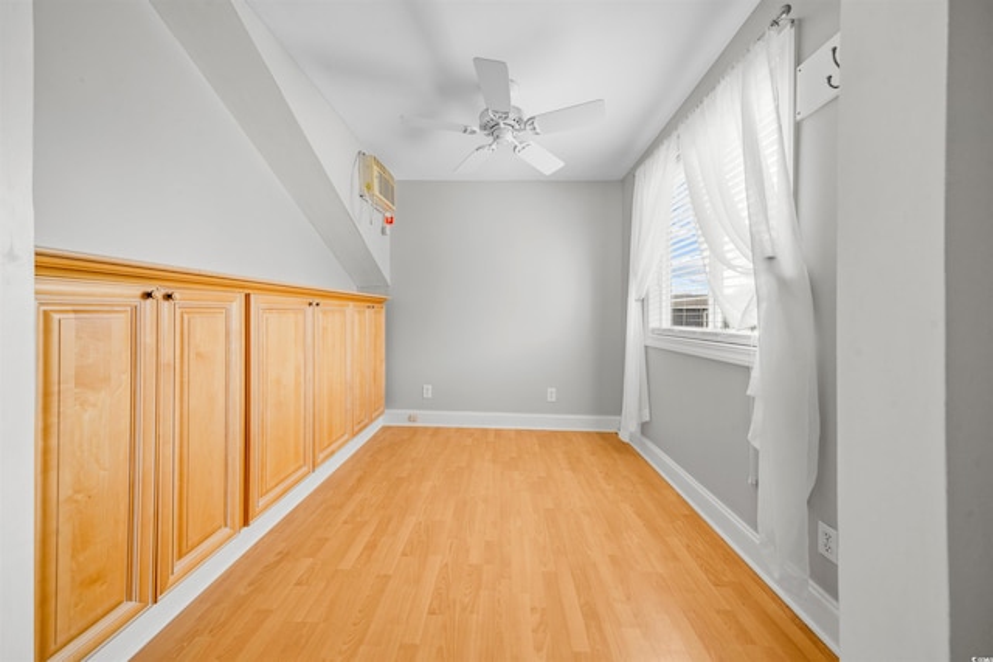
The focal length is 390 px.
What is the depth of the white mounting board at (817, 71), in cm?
132.3
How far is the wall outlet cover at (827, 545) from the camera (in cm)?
128.4
